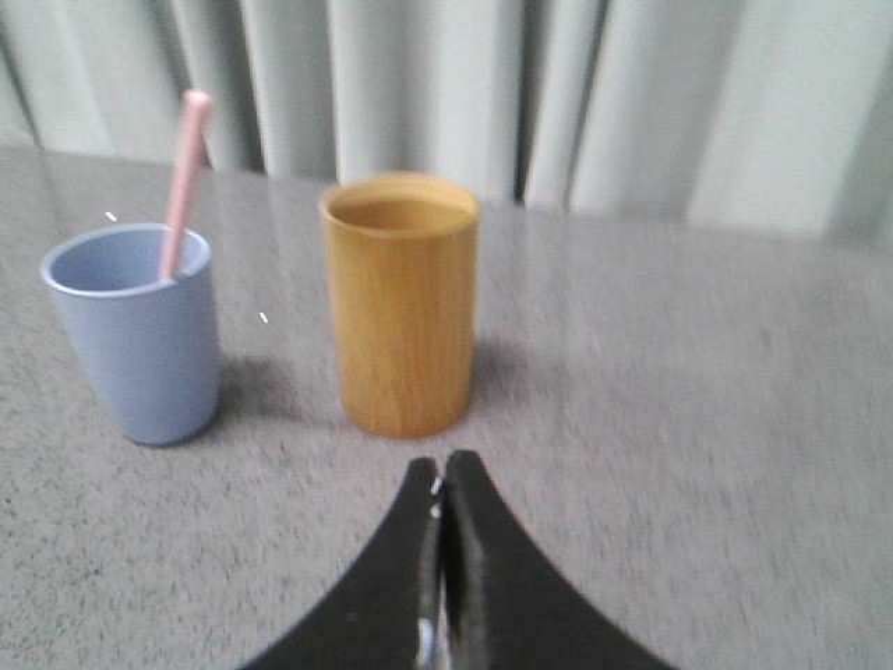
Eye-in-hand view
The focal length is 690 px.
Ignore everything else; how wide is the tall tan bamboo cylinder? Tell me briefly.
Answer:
7.5 cm or so.
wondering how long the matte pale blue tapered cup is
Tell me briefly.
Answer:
12.0 cm end to end.
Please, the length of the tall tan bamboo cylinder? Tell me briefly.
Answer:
14.8 cm end to end.
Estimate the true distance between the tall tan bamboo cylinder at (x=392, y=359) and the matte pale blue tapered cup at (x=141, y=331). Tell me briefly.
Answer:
Roughly 12.2 cm in a straight line.
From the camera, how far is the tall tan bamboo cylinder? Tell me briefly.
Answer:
Approximately 35.9 cm.
